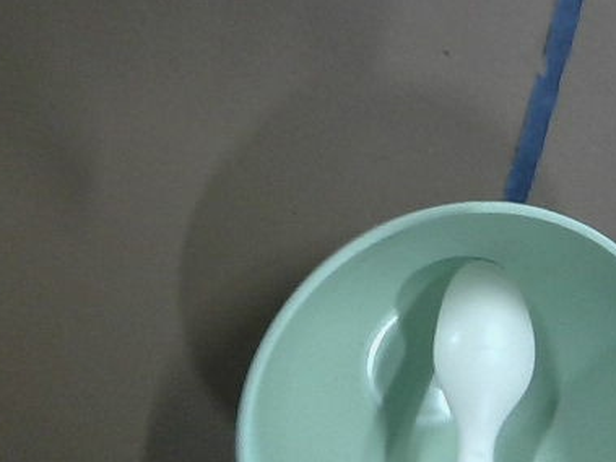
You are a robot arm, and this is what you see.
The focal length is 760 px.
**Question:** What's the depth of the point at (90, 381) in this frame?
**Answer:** It's about 26.1 cm away.

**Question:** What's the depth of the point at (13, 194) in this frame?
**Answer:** It's about 25.2 cm away.

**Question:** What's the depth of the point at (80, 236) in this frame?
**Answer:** It's about 25.4 cm away.

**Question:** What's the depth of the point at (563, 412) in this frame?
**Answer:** It's about 25.3 cm away.

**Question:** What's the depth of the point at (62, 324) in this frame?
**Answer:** It's about 25.8 cm away.

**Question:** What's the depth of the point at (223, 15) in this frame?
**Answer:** It's about 24.7 cm away.

